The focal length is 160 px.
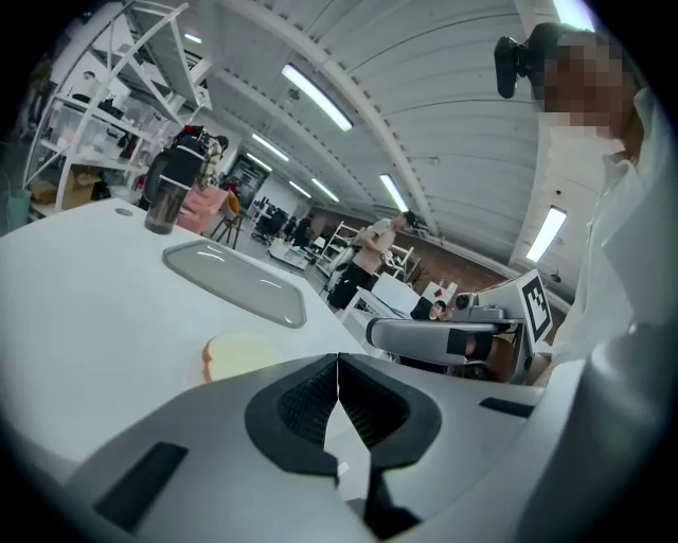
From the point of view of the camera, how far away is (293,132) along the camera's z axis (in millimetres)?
2848

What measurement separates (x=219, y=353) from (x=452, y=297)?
3648 millimetres

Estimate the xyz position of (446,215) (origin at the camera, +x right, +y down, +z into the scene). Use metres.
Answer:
(2.364, -1.245, 3.012)

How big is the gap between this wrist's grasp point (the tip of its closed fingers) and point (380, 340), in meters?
0.028

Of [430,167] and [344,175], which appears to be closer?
[430,167]

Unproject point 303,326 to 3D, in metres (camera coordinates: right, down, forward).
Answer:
(-0.087, 0.134, 0.384)

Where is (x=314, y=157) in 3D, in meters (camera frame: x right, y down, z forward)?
(-0.697, -3.293, 3.976)

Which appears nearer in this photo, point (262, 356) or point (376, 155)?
point (262, 356)

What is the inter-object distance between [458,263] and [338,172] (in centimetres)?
377.2

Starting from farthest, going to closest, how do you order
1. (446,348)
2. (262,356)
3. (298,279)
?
1. (298,279)
2. (262,356)
3. (446,348)

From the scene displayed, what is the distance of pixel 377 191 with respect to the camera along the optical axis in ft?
13.256

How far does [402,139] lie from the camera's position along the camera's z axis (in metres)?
1.942

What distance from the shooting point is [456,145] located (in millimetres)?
1477

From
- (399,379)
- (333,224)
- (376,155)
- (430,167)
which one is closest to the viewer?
(399,379)

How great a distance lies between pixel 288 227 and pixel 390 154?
3813mm

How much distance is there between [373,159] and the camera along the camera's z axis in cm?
283.3

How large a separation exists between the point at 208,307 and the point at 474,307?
1.275 feet

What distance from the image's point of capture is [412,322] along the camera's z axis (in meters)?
0.117

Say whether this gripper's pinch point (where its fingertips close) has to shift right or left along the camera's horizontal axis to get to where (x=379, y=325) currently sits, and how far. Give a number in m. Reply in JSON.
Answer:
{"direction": "right", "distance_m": 0.025}

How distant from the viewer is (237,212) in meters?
2.254

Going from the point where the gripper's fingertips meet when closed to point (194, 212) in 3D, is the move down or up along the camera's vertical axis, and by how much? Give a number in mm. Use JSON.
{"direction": "up", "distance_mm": 793}

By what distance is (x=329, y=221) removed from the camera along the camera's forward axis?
5.289 m

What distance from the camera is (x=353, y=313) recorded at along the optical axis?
1604mm

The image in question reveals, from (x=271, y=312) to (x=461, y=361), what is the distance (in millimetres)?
347

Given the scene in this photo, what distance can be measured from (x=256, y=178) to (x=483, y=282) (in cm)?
735.2

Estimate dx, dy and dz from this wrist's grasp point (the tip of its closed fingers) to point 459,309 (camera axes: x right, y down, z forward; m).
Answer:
(0.130, -0.011, 0.046)

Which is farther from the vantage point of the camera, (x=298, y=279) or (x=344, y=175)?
(x=344, y=175)
